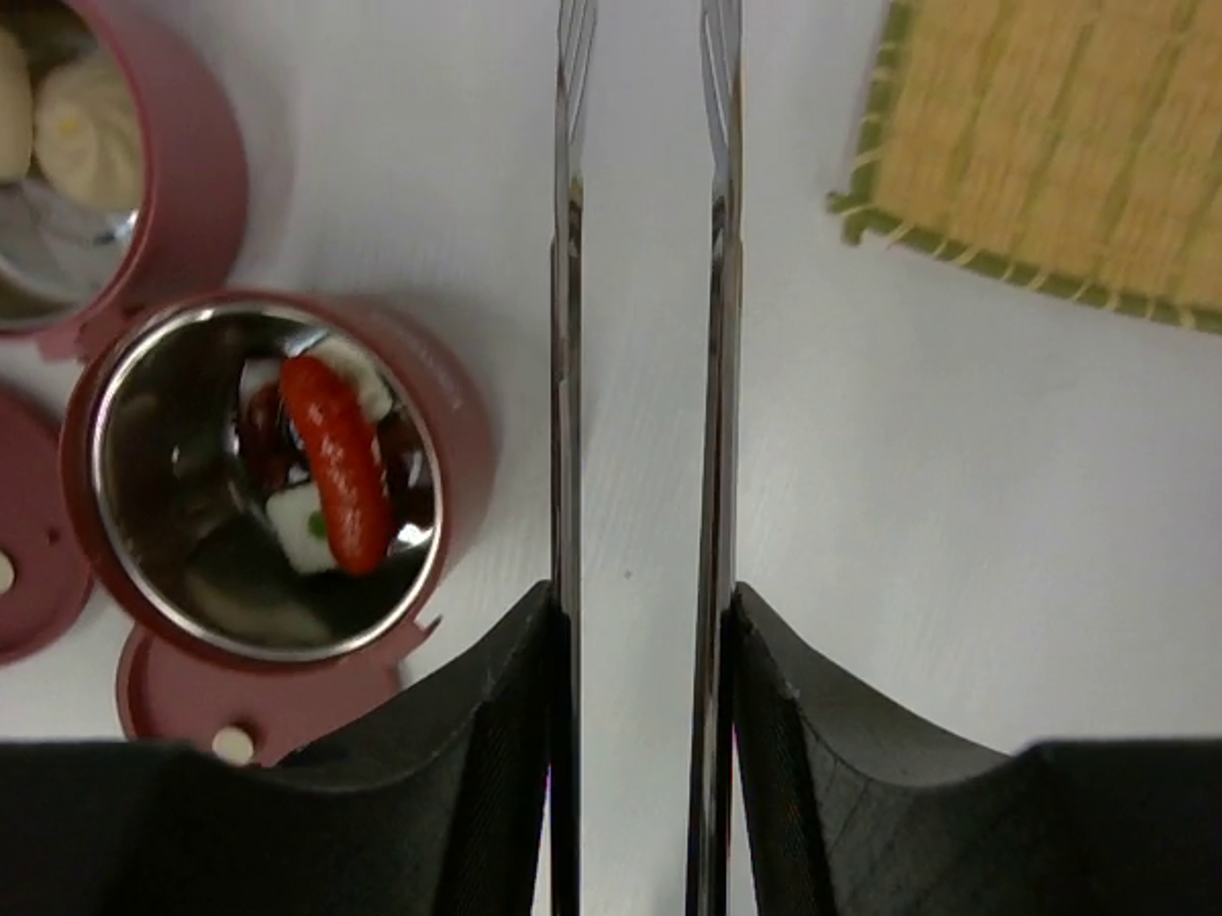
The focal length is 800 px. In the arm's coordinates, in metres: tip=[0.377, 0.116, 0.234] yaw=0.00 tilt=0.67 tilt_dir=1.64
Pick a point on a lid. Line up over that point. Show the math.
Lid: at (43, 566)
Where the gripper would land: (669, 442)
Offset right in the image ≈ -0.309 m
Offset up in the image ≈ -0.061 m
Image right, in the arm's axes = (cos(yaw), sin(yaw)) = (cos(0.00), sin(0.00)) = (1.000, 0.000)
Image up, in the arm's axes = (-sin(yaw), cos(yaw)) = (0.000, 1.000)
Move = offset right × image right + offset up × image up = -0.309 × (1.000, 0.000) + (-0.061) × (0.000, 1.000) = (-0.309, -0.061) m
Target = tip + move = (0.377, 0.116) + (-0.309, -0.061) = (0.068, 0.055) m
Length of the move = √((-0.309)² + (-0.061)²) = 0.315 m
Lined up before moving (within 0.02 m)? 0.315 ≥ 0.02, so no
